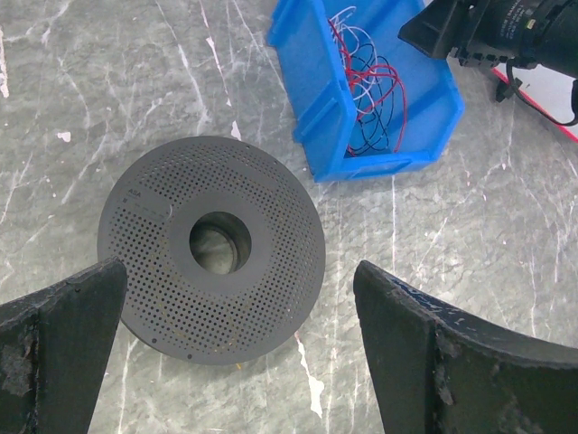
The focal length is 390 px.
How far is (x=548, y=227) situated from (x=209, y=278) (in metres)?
0.54

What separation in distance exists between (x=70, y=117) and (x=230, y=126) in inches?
6.59

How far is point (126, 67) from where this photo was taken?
1.353 feet

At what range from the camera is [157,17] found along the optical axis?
445mm

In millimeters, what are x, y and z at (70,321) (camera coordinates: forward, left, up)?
(99, 59, -28)

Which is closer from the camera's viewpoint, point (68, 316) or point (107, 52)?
point (68, 316)

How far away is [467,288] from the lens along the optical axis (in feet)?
1.68

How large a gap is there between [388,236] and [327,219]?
0.08m

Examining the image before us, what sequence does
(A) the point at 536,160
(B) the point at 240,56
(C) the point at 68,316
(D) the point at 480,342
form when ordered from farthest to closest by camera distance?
1. (A) the point at 536,160
2. (B) the point at 240,56
3. (C) the point at 68,316
4. (D) the point at 480,342

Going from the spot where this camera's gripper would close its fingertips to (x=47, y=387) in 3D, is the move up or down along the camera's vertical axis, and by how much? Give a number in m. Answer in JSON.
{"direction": "down", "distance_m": 0.022}

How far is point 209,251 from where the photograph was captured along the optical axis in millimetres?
390

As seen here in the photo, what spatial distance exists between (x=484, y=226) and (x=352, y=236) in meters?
0.21

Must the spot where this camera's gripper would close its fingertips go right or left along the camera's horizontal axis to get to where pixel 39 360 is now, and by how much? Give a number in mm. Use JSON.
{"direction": "left", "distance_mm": 38}

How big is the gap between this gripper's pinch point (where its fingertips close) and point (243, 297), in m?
0.18

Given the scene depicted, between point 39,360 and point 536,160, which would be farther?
point 536,160

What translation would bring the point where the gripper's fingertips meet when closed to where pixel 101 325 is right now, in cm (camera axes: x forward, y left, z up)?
(-2.7, 4.1, -1.7)

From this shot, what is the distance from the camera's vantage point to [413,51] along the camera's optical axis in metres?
0.47

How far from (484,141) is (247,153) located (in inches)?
16.38

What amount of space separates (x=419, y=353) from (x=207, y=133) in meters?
0.38

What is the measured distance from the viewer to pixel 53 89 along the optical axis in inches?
14.69

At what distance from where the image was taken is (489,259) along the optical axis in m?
0.54

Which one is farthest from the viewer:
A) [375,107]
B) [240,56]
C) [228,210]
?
[375,107]

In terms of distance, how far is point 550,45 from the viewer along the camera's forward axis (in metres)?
0.33

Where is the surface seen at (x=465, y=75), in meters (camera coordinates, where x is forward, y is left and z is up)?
(0.639, -0.277, 0.223)

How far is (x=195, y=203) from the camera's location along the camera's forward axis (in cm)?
33.1

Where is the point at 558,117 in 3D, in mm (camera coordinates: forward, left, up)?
(647, -421, 155)

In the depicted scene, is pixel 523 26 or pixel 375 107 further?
pixel 375 107
